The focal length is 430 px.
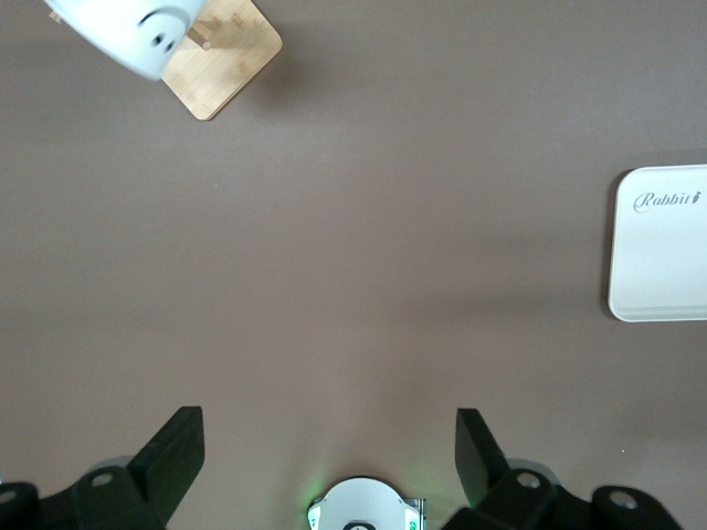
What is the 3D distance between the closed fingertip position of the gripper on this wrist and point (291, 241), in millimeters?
491

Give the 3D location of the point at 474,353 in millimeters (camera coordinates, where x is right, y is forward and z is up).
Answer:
(180, 656, -129)

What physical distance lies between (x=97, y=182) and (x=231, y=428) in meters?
0.441

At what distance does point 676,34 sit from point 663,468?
63.8cm

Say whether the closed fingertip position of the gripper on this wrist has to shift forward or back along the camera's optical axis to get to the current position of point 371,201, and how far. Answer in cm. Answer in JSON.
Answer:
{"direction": "forward", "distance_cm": 45.2}

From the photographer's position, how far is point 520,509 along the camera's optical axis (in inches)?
3.72

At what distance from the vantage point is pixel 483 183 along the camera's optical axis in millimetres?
602

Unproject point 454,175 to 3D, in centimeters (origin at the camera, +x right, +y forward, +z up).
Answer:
(13.7, 60.2, 13.3)

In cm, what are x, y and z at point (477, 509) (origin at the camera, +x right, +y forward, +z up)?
(2.6, 9.0, -5.1)

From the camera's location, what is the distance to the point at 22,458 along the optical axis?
0.748m

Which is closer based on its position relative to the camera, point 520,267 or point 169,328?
point 520,267

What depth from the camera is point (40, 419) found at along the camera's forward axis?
0.729 metres

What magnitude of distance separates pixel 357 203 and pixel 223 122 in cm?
22.2

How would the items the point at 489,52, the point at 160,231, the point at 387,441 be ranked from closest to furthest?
1. the point at 489,52
2. the point at 160,231
3. the point at 387,441

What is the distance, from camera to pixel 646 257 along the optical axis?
0.605 meters

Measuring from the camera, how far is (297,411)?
696mm

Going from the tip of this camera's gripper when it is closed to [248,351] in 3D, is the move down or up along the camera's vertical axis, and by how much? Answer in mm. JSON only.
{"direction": "down", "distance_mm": 68}

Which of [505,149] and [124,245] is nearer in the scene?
[505,149]

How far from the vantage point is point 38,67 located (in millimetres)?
606

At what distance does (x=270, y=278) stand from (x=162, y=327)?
19.6cm

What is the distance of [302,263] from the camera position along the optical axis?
2.108ft

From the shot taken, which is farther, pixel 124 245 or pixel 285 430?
pixel 285 430

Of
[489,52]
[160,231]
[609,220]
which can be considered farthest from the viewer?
[160,231]

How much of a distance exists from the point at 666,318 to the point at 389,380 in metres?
0.419

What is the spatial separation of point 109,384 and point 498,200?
0.685m

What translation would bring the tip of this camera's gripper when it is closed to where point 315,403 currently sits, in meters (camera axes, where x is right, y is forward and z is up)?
(-0.057, 0.527, -0.154)

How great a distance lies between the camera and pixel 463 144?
0.592 metres
